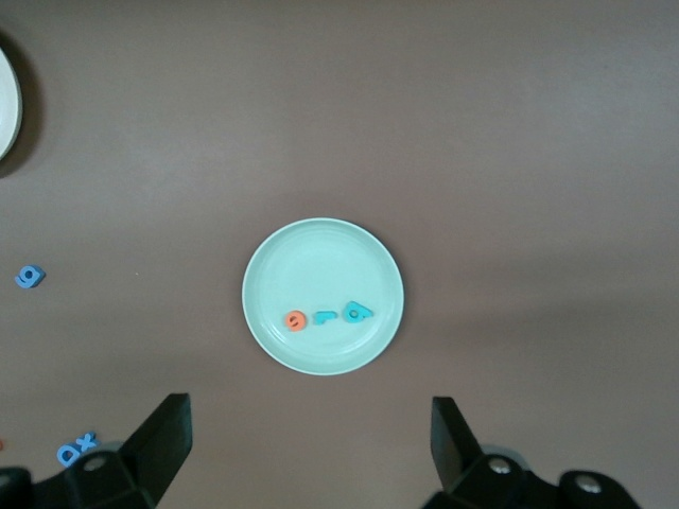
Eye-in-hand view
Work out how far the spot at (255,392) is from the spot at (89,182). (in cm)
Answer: About 34.9 cm
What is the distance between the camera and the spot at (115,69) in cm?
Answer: About 50.1 cm
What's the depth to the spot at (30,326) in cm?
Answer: About 55.7 cm
